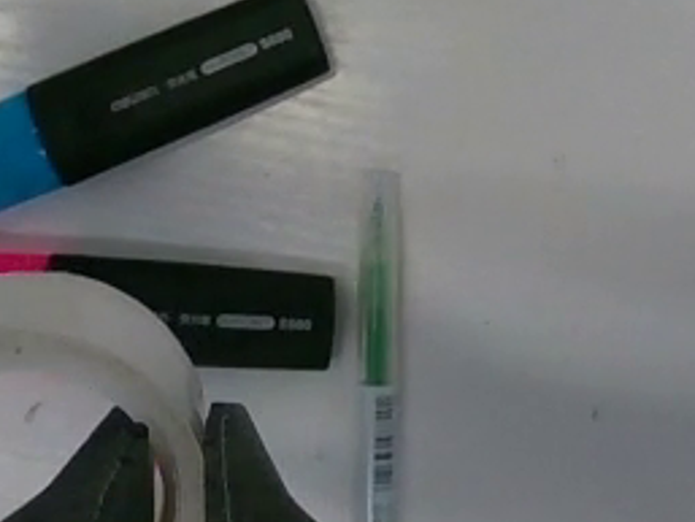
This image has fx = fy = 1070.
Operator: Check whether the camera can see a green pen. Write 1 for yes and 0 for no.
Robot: 1
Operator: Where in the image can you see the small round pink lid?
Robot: No small round pink lid visible.
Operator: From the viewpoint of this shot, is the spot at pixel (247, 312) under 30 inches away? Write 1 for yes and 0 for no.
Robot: 1
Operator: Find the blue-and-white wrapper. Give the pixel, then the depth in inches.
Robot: Not in view.
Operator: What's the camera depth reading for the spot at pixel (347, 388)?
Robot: 10.7 inches.
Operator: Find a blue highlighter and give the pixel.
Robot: (131, 101)
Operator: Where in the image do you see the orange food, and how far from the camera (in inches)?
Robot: Not in frame.
